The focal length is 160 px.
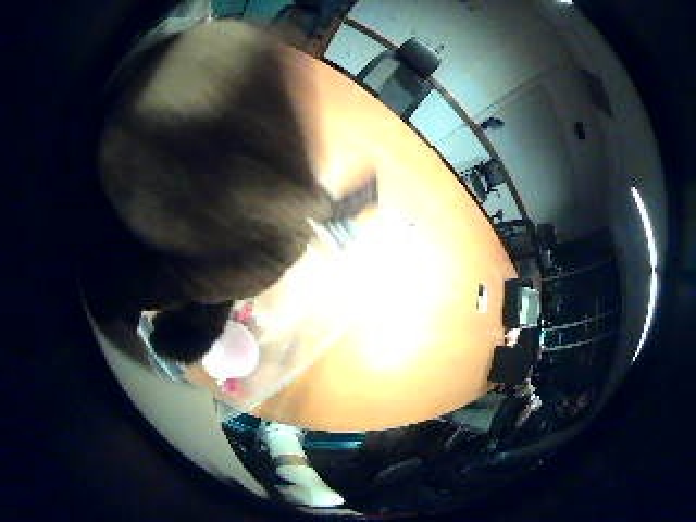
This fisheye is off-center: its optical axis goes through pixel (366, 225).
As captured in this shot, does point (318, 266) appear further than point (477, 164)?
No

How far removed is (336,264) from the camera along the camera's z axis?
0.356 m

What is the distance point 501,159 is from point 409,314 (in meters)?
2.858

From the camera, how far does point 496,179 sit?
2.153m

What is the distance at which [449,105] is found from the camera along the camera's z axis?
74.07 inches

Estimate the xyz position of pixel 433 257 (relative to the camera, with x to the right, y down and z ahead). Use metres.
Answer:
(0.282, 0.148, 0.649)

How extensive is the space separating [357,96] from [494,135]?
2348mm

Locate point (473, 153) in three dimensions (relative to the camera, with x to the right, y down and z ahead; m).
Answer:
(1.718, -1.120, 2.220)

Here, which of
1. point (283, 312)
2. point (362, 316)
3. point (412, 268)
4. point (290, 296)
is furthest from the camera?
point (412, 268)

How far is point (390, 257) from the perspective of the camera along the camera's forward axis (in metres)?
0.529

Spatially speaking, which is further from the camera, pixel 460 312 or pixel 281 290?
pixel 460 312

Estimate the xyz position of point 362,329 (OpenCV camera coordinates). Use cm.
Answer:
(-1.3, 29.9, 40.6)

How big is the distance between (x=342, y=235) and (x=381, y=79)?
284.7 cm

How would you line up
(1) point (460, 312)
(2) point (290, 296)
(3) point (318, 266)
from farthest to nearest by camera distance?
1. (1) point (460, 312)
2. (3) point (318, 266)
3. (2) point (290, 296)

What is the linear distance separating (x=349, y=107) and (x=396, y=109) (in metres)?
1.701

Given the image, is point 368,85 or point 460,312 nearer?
point 460,312

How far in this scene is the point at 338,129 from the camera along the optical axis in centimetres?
58.5

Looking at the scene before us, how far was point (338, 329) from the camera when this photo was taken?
0.705 ft

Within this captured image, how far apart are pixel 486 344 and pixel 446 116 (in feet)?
9.029

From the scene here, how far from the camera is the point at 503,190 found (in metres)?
2.393

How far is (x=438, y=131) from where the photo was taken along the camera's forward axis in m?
2.277

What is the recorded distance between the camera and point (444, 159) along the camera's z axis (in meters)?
2.547

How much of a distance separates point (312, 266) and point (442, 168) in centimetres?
95.5
